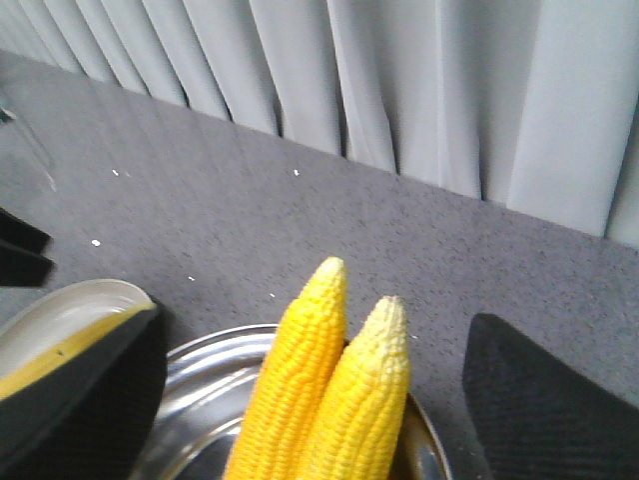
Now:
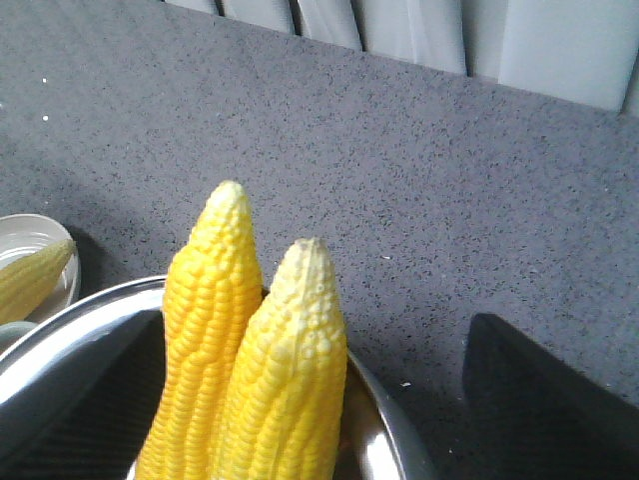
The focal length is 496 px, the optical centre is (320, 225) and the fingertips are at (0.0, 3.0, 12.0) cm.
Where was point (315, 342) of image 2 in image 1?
[393, 364]
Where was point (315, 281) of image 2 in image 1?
[396, 322]
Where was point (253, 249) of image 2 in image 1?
[344, 305]
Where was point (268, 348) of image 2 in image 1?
[362, 365]
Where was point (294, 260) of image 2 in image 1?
[383, 307]
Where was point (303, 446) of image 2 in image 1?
[377, 440]
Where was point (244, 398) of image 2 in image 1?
[340, 401]
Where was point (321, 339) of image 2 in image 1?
[397, 363]
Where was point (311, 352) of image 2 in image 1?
[390, 370]
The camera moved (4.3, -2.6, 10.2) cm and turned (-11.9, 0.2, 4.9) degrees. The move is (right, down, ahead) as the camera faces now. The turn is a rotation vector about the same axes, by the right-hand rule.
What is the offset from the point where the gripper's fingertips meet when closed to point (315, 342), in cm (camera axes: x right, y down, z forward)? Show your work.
Match in image 1: (393, 364)
Lens distortion: small
Corrected for the turn = (393, 364) rotated by (11.9, -0.2, -4.9) degrees = (396, 251)
Disparity in y = 251 - 342 = -91 px
Pixels from centre = 251 - 225 = 26 px
Depth = (focal length * move down - pixels from centre * move ahead) / disparity = (496 * (-2.6) - 26 * 10.2) / (-91) = (-1289.6 - 265.2) / (-91) = -1554.8 / (-91) = 17.1 cm
Right of the camera = (x - centre x) * depth / focal length = (315 - 320) * 17.1 / 496 = -0.2 cm
Down from the camera = (y - centre y) * depth / focal length = (342 - 225) * 17.1 / 496 = 4.0 cm
Offset = (right, down, depth) - fingertips = (-0.2, 4.0, 17.1) - (0.0, 3.0, 12.0) = (-0.2, 1.0, 5.1) cm
Would the fingertips close on that exact spot? no
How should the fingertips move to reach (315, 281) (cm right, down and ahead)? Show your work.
Match in image 1: (396, 322)
Lens distortion: small
Corrected for the turn = (396, 322) rotated by (11.9, -0.2, -4.9) degrees = (396, 211)
Disparity in x = 396 - 315 = 81 px
Pixels from centre = 396 - 320 = 76 px
Depth = (focal length * move right - pixels from centre * move ahead) / disparity = (496 * 4.3 - 76 * 10.2) / 81 = (2132.8 - 775.2) / 81 = 1357.6 / 81 = 16.8 cm
Right of the camera = (x - centre x) * depth / focal length = (315 - 320) * 16.8 / 496 = -0.2 cm
Down from the camera = (y - centre y) * depth / focal length = (281 - 225) * 16.8 / 496 = 1.9 cm
Offset = (right, down, depth) - fingertips = (-0.2, 1.9, 16.8) - (0.0, 3.0, 12.0) = (-0.2, -1.1, 4.8) cm
Would the fingertips close on that exact spot? no
